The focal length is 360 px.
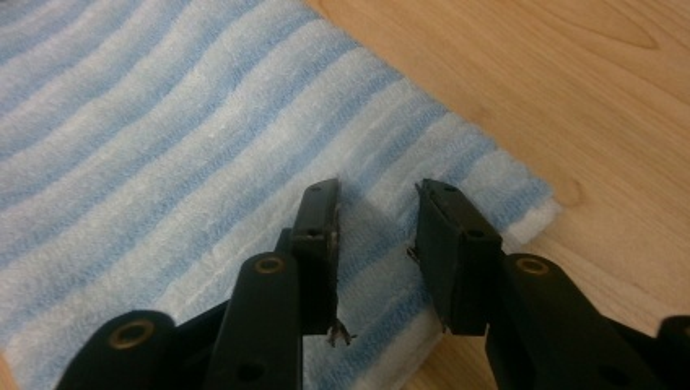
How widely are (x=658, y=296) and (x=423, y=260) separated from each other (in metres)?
0.078

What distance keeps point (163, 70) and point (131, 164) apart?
0.036 meters

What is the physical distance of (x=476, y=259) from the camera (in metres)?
0.070

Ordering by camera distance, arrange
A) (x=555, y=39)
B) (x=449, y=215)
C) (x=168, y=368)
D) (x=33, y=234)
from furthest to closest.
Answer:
1. (x=555, y=39)
2. (x=33, y=234)
3. (x=449, y=215)
4. (x=168, y=368)

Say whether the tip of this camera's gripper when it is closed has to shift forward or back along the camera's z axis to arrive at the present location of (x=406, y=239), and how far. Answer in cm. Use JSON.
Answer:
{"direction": "back", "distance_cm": 2.2}

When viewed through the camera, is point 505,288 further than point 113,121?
No

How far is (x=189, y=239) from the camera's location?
106mm

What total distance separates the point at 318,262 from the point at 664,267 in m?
0.109

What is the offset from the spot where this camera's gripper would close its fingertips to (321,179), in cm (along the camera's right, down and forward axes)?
(-1.6, -1.1, -0.7)

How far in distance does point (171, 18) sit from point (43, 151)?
0.064m

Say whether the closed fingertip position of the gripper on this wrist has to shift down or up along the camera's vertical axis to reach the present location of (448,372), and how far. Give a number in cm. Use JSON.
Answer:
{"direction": "down", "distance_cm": 4.7}

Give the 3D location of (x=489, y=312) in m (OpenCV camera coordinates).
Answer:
(0.030, 0.025, 0.073)

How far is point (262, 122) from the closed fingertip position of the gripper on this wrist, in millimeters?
46

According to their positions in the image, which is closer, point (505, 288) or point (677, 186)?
point (505, 288)

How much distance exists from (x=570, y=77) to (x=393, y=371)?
11.7 centimetres

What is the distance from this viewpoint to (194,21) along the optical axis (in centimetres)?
12.5

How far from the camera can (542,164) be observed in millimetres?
119

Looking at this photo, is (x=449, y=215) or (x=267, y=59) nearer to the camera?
(x=449, y=215)

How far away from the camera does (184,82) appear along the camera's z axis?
122mm

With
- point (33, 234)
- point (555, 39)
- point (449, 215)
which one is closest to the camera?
point (449, 215)

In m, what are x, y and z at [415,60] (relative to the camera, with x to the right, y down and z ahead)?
(0.027, -0.051, 0.135)

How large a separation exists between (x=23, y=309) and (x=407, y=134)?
121 mm

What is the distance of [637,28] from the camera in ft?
0.421

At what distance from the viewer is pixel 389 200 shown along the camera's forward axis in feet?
0.299

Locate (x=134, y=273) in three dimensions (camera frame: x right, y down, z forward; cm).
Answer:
(-6.3, 2.4, 10.5)

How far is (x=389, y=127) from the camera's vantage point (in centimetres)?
10.8

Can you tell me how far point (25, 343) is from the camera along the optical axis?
99 mm
